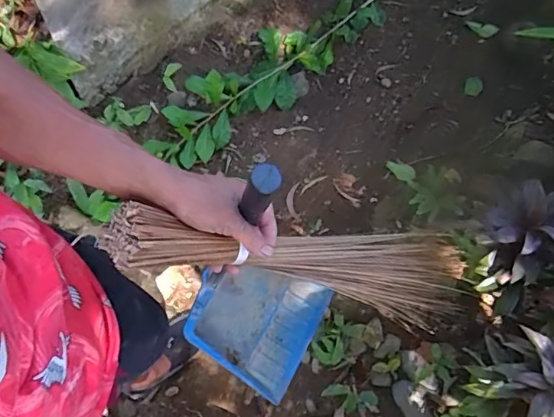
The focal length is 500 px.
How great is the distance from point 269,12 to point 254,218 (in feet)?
4.218

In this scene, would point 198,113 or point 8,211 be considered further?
point 198,113

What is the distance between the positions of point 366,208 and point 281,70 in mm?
502

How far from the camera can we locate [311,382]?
124.6 cm

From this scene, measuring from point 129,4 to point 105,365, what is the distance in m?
1.242

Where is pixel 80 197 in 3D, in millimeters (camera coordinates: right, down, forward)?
(-553, -31, 1406)

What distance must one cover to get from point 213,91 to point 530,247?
988mm

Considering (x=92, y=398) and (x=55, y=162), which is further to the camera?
(x=92, y=398)

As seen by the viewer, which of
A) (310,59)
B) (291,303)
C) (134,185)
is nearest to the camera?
(134,185)

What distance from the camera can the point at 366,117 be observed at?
1547mm

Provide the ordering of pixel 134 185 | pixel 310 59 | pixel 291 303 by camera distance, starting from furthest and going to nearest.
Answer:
pixel 310 59
pixel 291 303
pixel 134 185

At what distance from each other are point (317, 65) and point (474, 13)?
1.862 feet

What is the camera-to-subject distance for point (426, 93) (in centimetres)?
159.8

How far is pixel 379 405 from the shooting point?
1.216 meters

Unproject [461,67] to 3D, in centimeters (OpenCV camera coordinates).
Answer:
(60.0, -45.8, 162.1)

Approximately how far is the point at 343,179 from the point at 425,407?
0.646 m

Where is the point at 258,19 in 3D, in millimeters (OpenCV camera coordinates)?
(-61, -617, 1632)

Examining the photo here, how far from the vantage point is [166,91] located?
1.547m

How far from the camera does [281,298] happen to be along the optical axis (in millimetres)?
1018

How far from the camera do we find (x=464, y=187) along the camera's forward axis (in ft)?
4.678

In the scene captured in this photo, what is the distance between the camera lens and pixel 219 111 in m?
1.508

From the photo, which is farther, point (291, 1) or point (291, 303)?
point (291, 1)

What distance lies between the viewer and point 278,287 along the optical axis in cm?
102.1
